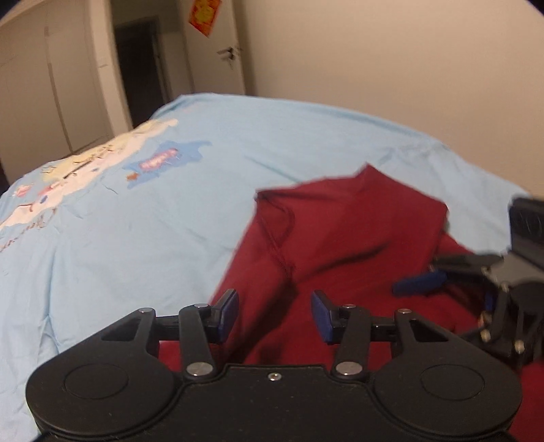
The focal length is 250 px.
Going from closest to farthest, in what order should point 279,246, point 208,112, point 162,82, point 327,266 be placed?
point 327,266 < point 279,246 < point 208,112 < point 162,82

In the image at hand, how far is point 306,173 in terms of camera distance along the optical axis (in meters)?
0.421

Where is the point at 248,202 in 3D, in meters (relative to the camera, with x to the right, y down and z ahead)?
(-0.040, -0.047, 0.370)

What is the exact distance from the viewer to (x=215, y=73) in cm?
200.4

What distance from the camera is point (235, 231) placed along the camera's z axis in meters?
0.320

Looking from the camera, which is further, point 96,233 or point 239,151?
point 239,151

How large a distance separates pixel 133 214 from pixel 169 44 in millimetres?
3836

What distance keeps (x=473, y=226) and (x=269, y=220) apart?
0.923ft

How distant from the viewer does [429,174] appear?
38.6 cm

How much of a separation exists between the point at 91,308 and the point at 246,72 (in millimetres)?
2620

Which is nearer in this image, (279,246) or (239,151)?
(279,246)

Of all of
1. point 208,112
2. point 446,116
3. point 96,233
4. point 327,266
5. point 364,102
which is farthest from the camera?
point 364,102

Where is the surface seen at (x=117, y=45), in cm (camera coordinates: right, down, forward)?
(-236.3, -282.3, 244.3)

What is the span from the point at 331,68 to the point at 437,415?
1.968 meters

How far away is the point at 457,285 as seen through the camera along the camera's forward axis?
7.89 inches

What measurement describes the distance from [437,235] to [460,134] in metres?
1.340

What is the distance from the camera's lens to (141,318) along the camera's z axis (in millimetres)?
88

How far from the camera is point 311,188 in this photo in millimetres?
353

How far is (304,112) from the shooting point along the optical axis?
692 mm

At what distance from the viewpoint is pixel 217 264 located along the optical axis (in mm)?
281

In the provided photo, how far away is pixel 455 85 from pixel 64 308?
67.16 inches

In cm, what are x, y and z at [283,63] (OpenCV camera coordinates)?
(6.6, -145.4, 180.9)

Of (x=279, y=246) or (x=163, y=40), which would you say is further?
(x=163, y=40)
